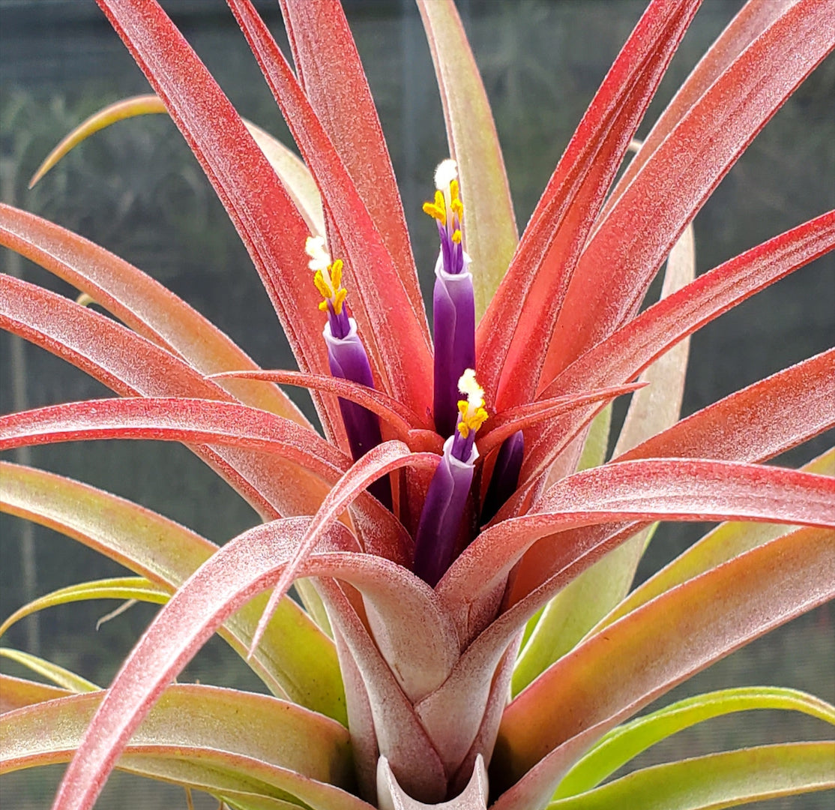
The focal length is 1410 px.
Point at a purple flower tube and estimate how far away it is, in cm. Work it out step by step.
Pixel: (451, 298)
Edge pixels: (448, 160), (451, 430)
Span in the image = √((451 − 448)² + (430 − 160)²) = 270 px
Actual span ≈ 3.8 cm
Distance = focal length × actual span / span in the image = 1410 × 3.8 / 270 = 19.8 cm
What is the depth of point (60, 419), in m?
0.17
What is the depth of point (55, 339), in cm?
19.9
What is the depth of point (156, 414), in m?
0.18
